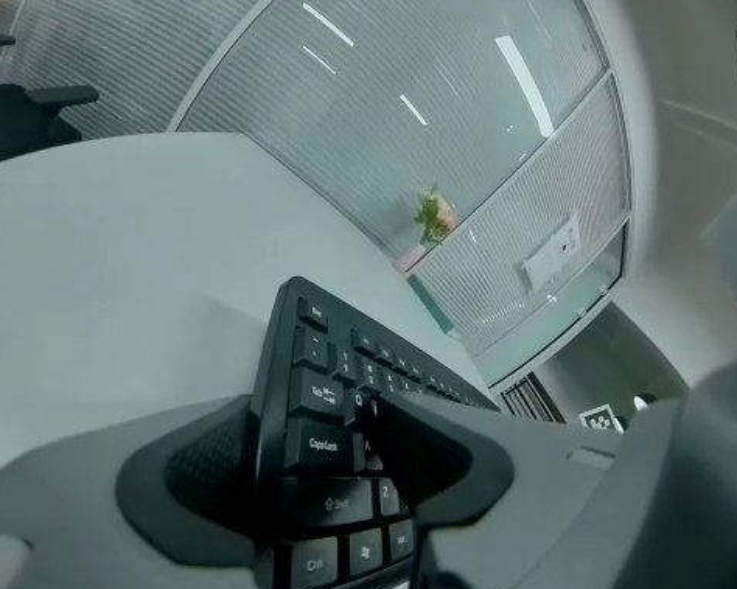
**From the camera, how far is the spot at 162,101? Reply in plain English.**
Looks like 43.6 centimetres.

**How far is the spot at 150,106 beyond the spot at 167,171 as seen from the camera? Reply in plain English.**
It's 20.7 centimetres deeper.

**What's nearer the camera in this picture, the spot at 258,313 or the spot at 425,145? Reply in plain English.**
Pretty sure it's the spot at 258,313.

